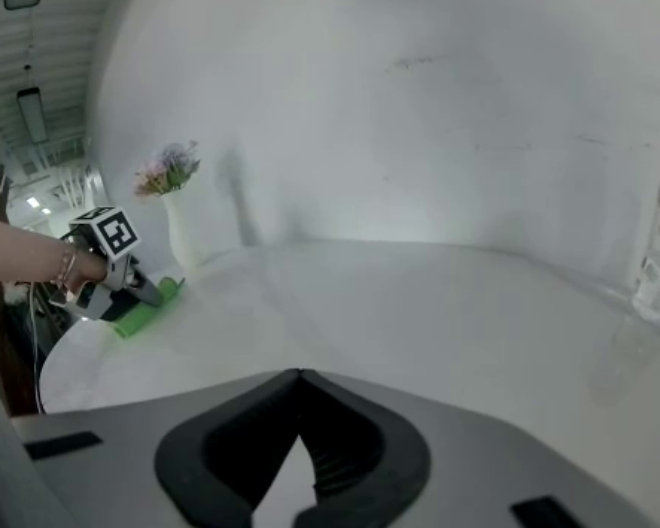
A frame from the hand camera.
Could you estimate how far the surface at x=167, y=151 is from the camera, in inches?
Roughly 15.9 inches.
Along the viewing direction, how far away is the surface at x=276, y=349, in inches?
Close to 9.1 inches.
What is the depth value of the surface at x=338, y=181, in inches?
Depth: 17.6 inches.
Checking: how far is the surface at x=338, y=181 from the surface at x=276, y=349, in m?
I'd say 0.350 meters.
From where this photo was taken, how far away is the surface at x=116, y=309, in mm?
Around 261 millimeters.
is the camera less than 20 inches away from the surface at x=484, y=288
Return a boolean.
true
